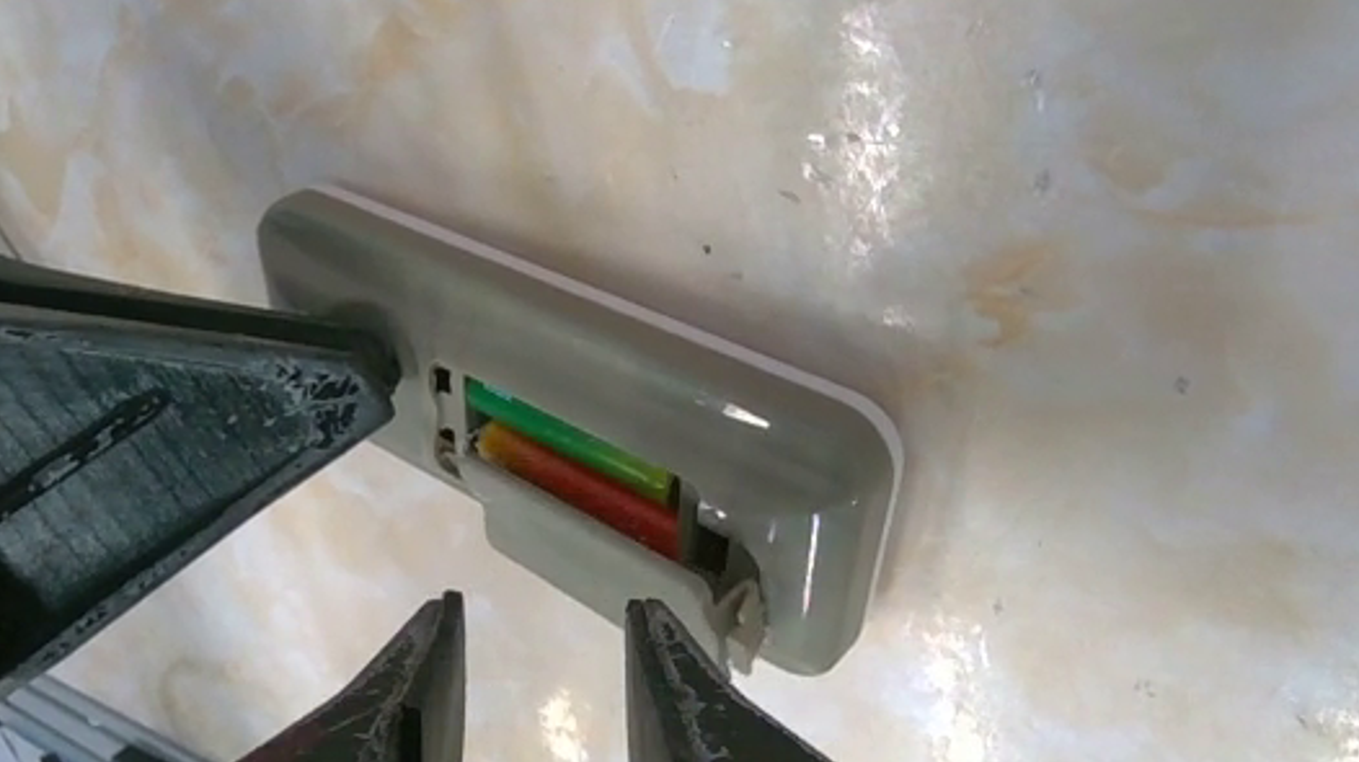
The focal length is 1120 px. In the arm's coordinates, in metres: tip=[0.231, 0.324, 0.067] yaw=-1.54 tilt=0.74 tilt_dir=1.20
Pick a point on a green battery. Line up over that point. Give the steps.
Green battery: at (554, 432)
Spot straight below the gripper: (687, 505)
Error right in the image ~ -0.028 m
Error up in the image ~ 0.000 m
Image right, in the arm's axes = (cos(yaw), sin(yaw)) = (cos(-1.54), sin(-1.54)) = (0.031, -1.000)
Image up, in the arm's axes = (-sin(yaw), cos(yaw)) = (1.000, 0.031)
Move = error right * image right + error up * image up = -0.028 * (0.031, -1.000) + 0.000 * (1.000, 0.031) = (-0.001, 0.028) m
New position = tip + move = (0.231, 0.324) + (-0.001, 0.028) = (0.230, 0.352) m
Length of the move = sqrt((-0.001)**2 + 0.028**2) = 0.028 m
Lined up to begin with (within 0.02 m)? 0.028 >= 0.02, so no
